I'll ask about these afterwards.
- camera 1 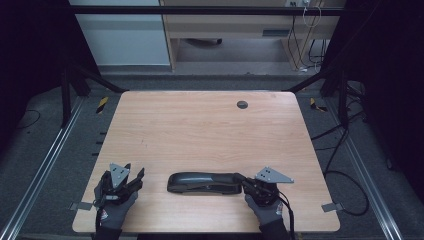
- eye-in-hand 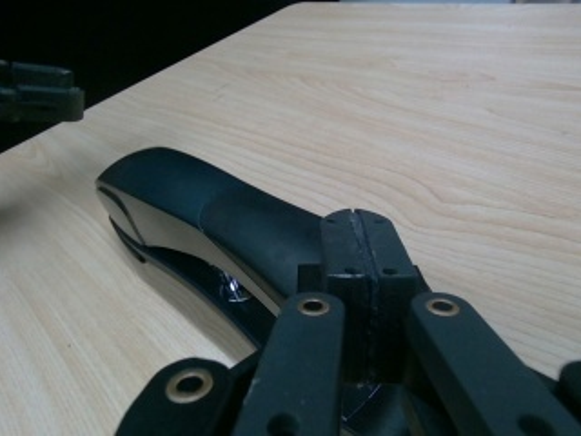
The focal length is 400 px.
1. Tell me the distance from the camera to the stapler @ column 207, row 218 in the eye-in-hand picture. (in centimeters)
18.0 centimetres
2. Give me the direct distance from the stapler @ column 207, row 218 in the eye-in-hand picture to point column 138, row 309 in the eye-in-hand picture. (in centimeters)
8.3 centimetres
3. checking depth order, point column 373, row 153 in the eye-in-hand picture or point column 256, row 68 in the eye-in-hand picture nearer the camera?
point column 373, row 153 in the eye-in-hand picture
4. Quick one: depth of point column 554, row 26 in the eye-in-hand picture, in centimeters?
37.1 centimetres
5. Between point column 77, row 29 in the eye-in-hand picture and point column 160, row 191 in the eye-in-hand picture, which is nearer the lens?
point column 160, row 191 in the eye-in-hand picture
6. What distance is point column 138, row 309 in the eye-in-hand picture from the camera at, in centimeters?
22.6 centimetres
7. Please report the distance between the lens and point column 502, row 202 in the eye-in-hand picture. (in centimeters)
21.6 centimetres
